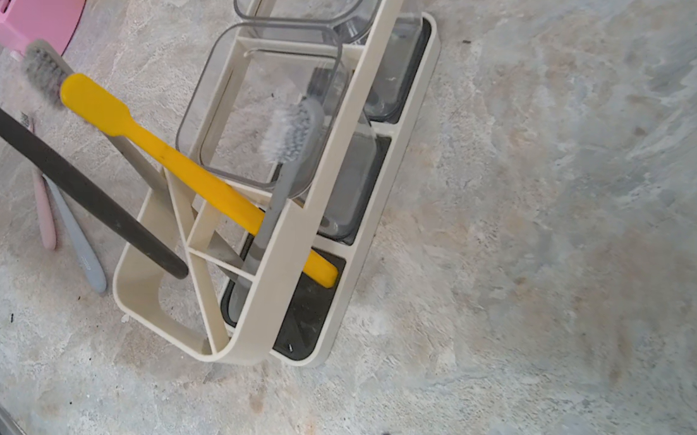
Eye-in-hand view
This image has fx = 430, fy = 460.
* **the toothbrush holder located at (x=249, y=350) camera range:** 7.1 inches
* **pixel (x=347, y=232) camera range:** 10.8 inches
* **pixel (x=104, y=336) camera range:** 12.9 inches
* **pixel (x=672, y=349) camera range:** 9.0 inches
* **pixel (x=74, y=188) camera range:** 5.8 inches
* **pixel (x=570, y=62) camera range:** 11.0 inches
